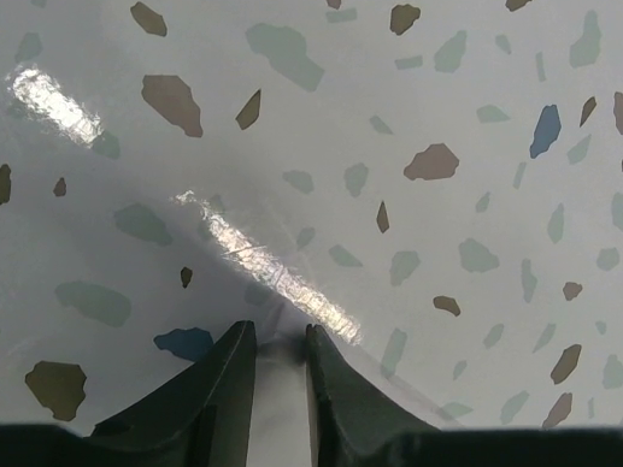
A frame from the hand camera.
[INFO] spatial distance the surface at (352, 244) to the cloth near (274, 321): 3.7 centimeters.
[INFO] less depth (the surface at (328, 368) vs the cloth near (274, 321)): The surface at (328, 368).
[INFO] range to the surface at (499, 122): 17.6 centimeters.
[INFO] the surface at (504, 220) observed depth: 18.3 centimeters.
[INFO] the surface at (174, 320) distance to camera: 14.2 centimeters.
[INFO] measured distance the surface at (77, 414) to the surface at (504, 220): 16.3 centimeters.
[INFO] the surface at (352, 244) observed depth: 16.1 centimeters.
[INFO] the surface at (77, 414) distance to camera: 13.5 centimeters.
